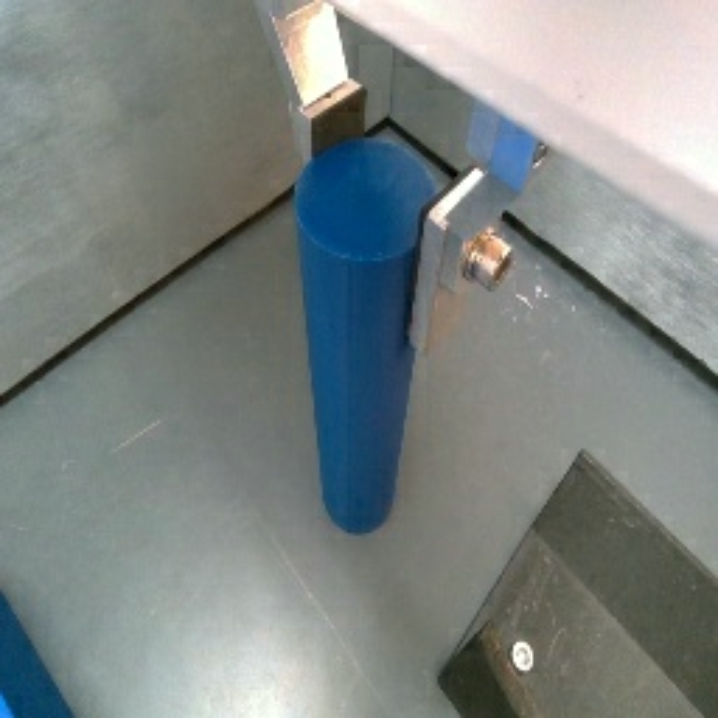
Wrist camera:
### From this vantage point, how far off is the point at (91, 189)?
27.5 cm, roughly.

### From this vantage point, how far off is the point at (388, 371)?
15.6 cm, roughly.

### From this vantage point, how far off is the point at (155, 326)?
29.2 cm, roughly.

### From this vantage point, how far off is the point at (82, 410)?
26.2 cm, roughly.

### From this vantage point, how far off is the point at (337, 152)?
14.3 cm, roughly.

